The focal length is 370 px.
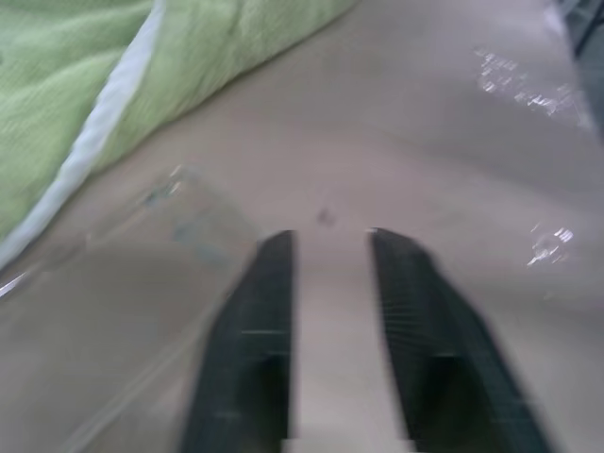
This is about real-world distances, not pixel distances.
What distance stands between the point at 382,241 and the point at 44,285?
12.6 centimetres

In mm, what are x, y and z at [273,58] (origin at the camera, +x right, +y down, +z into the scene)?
(-17, -98, 214)

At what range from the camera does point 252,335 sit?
0.205ft

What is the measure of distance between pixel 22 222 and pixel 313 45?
0.181m

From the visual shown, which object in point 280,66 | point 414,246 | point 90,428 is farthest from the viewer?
point 280,66

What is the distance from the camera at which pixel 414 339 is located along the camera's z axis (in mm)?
66

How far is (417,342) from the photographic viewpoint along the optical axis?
6.5cm

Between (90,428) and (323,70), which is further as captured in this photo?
(323,70)

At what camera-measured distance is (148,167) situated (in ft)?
0.542

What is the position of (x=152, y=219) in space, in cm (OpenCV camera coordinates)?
(-6.3, -0.3, 15.6)

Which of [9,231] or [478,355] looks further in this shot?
[9,231]

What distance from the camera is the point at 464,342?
6.2cm

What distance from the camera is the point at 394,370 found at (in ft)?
0.244

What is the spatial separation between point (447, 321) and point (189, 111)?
160 mm

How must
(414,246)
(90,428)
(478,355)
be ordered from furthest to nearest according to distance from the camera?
(90,428), (414,246), (478,355)

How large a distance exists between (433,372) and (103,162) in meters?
0.152

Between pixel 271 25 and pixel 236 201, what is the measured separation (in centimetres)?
10.5

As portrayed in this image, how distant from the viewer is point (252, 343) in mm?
61

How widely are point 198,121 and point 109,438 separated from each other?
0.136 metres

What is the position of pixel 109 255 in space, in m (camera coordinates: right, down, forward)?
(-0.076, 0.011, 0.146)

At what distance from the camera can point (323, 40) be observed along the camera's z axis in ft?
0.761

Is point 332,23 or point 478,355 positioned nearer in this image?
point 478,355

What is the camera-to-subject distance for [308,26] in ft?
0.737
